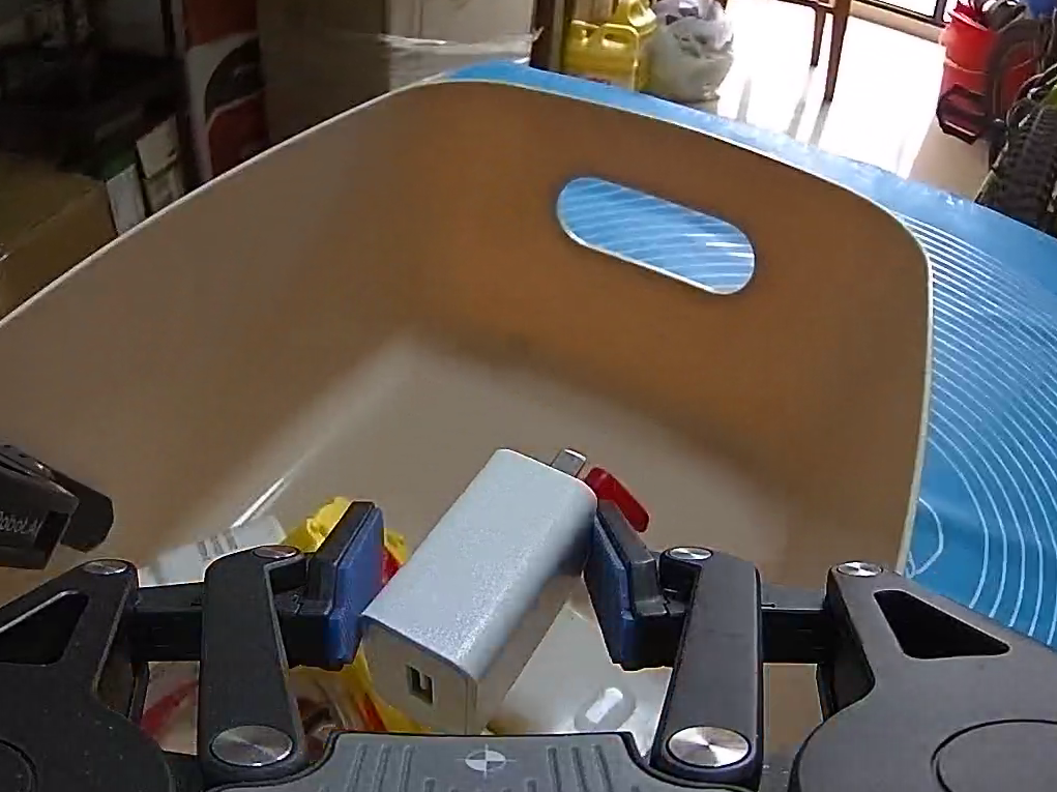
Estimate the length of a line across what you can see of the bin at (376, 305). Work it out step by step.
Physical span ~ 16.8 cm
Edge pixels: (419, 537), (436, 83)
Span in pixels = sqrt((436 - 419)**2 + (537 - 83)**2) = 454 px
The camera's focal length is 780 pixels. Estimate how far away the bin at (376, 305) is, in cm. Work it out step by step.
Distance = focal length * physical span / span in pixels = 780 * 16.8 / 454 = 28.9 cm
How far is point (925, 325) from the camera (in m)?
0.18
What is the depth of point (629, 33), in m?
1.44
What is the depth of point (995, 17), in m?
1.55
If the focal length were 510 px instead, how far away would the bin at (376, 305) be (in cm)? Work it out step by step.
Distance = focal length * physical span / span in pixels = 510 * 16.8 / 454 = 18.9 cm
